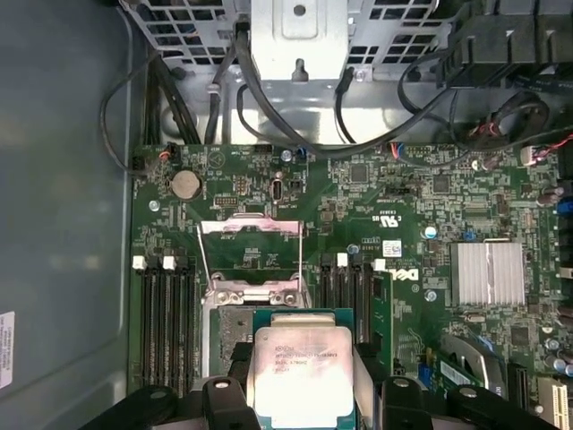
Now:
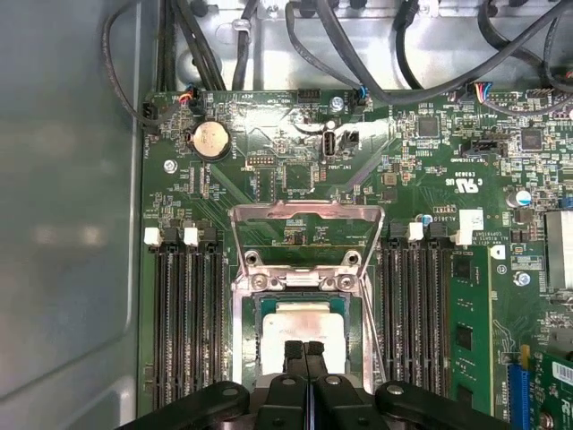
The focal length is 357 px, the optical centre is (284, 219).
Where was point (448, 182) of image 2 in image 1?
[374, 218]
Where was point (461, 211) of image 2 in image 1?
[384, 242]
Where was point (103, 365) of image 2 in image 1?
[100, 362]
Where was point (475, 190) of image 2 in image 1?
[396, 225]
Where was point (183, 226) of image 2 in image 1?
[163, 253]
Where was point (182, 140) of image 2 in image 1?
[163, 184]
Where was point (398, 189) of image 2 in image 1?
[334, 224]
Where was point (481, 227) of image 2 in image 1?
[399, 255]
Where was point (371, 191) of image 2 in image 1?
[312, 225]
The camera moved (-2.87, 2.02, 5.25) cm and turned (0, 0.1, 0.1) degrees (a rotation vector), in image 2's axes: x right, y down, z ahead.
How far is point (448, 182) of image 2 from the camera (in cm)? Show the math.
In image 1: (374, 218)
Lens distortion: small
Without the rotation = (374, 218) rotated by (0, -0.1, -0.1) degrees = (373, 218)
Shift in x = 373 - 448 = -75 px
Pixels from centre = 373 - 284 = 89 px
Depth = (focal length * move right - pixels from centre * move ahead) / shift = (357 * (-2.87) - 89 * 5.25) / (-75) = (-1024.59 - 467.25) / (-75) = -1491.84 / (-75) = 19.9 cm
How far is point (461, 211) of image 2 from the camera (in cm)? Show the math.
In image 1: (384, 242)
Lens distortion: small
Without the rotation = (384, 242) rotated by (0, -0.1, -0.1) degrees = (383, 242)
Shift in x = 383 - 461 = -78 px
Pixels from centre = 383 - 284 = 99 px
Depth = (focal length * move right - pixels from centre * move ahead) / shift = (357 * (-2.87) - 99 * 5.25) / (-78) = (-1024.59 - 519.75) / (-78) = -1544.34 / (-78) = 19.8 cm
